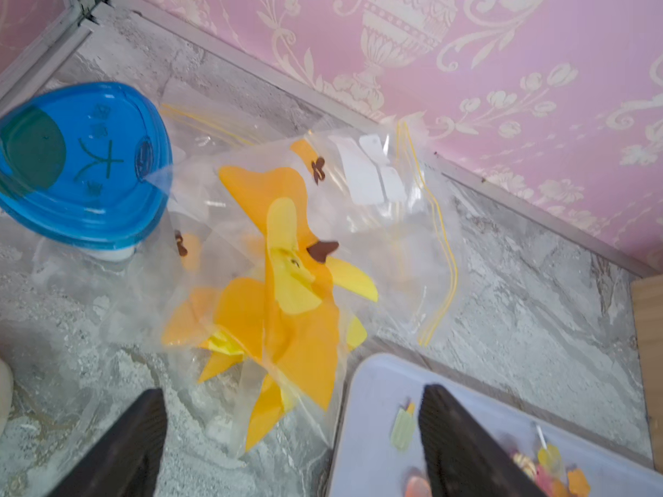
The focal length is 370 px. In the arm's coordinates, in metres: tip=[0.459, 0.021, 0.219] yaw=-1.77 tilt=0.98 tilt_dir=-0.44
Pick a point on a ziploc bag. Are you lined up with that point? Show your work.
Ziploc bag: at (286, 271)
Going straight down, the gripper lands at: (202, 399)
Gap right in the image ≈ 0.016 m
Gap up in the image ≈ 0.050 m
Image right, in the arm's axes = (cos(yaw), sin(yaw)) = (cos(-1.77), sin(-1.77)) = (-0.198, -0.980)
Image up, in the arm's axes = (-sin(yaw), cos(yaw)) = (0.980, -0.198)
Move = gap right * image right + gap up * image up = 0.016 * (-0.198, -0.980) + 0.050 * (0.980, -0.198) = (0.046, -0.026) m
New position = tip + move = (0.459, 0.021) + (0.046, -0.026) = (0.505, -0.005) m
Length of the move = sqrt(0.046^2 + (-0.026)^2) = 0.053 m
Lined up (within 0.02 m)? 0.053 >= 0.02, so no
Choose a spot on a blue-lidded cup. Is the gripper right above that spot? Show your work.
Blue-lidded cup: at (71, 164)
Going straight down, the gripper lands at: (202, 399)
Gap right in the image ≈ -0.096 m
Gap up in the image ≈ 0.109 m
Image right, in the arm's axes = (cos(yaw), sin(yaw)) = (cos(-1.77), sin(-1.77)) = (-0.198, -0.980)
Image up, in the arm's axes = (-sin(yaw), cos(yaw)) = (0.980, -0.198)
Move = gap right * image right + gap up * image up = -0.096 * (-0.198, -0.980) + 0.109 * (0.980, -0.198) = (0.126, 0.072) m
New position = tip + move = (0.459, 0.021) + (0.126, 0.072) = (0.585, 0.093) m
Length of the move = sqrt(0.126^2 + 0.072^2) = 0.145 m
Lined up (within 0.02 m)? 0.145 >= 0.02, so no
